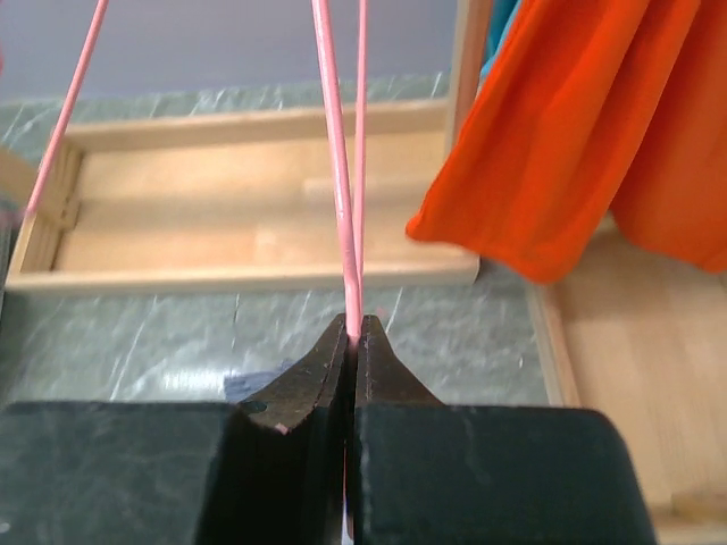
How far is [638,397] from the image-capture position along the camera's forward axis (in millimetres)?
474

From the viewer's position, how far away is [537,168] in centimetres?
28.9

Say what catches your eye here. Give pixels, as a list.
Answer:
- wire (339,170)

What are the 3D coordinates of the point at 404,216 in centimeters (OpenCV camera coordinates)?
(4.2, -6.9, 57.1)

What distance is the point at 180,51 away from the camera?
2.046ft

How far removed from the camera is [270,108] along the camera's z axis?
25.89 inches

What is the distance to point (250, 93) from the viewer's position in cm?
67.2

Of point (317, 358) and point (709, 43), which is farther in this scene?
point (709, 43)

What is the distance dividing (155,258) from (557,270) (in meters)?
0.49

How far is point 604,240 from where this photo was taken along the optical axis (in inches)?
21.08

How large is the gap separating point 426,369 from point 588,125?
1.086ft

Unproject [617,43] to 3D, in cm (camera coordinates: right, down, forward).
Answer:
(11.4, -10.6, 20.6)

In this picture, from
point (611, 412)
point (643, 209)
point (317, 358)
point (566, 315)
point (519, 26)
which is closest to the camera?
point (317, 358)

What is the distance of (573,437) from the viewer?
3.2 centimetres

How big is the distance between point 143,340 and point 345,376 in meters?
0.54

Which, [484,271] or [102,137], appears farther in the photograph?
[102,137]

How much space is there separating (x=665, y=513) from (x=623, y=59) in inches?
17.19

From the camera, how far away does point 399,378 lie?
0.09 metres
